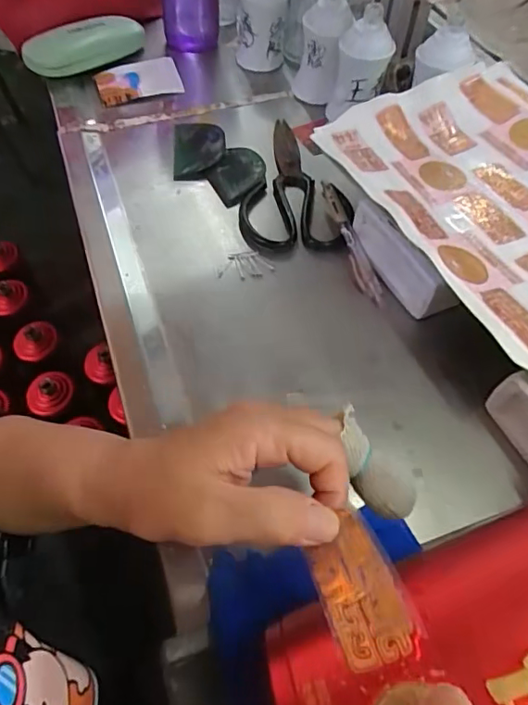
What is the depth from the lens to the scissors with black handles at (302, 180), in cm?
51.8
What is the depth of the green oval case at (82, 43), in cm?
64.0
